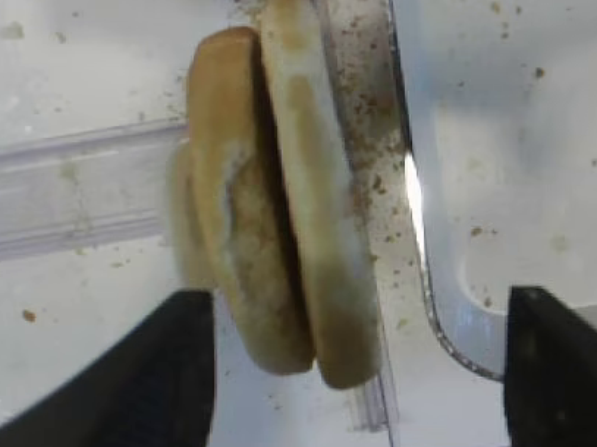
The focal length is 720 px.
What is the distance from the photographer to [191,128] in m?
0.149

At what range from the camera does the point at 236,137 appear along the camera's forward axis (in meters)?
0.144

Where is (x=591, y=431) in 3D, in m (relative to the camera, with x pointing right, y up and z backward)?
(0.033, -0.024, -0.082)

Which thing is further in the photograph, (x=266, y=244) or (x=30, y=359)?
(x=30, y=359)

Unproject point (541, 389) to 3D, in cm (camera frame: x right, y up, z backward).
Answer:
(3.4, -2.3, -9.9)

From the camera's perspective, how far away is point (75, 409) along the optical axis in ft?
0.274

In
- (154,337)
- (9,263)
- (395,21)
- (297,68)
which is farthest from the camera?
(9,263)

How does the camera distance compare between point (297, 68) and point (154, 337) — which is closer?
point (154, 337)

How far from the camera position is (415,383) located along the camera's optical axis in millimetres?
253

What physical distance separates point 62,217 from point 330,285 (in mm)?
132

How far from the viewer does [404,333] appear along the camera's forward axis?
247mm

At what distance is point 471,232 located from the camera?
0.230 meters

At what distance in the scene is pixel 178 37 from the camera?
0.221 meters

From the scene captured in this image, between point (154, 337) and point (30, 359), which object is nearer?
point (154, 337)

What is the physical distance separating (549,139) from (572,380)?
5.71 inches

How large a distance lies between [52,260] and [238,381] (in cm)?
7.5

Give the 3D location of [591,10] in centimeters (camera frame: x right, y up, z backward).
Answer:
(8.7, 6.3, -20.4)

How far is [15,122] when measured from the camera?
0.769 ft

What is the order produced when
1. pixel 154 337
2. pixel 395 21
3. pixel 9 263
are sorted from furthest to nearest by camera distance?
1. pixel 9 263
2. pixel 395 21
3. pixel 154 337

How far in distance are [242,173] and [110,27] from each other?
4.03 inches

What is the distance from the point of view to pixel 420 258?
8.44 inches

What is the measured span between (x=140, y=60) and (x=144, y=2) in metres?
0.018

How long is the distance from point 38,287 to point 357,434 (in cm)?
12.1
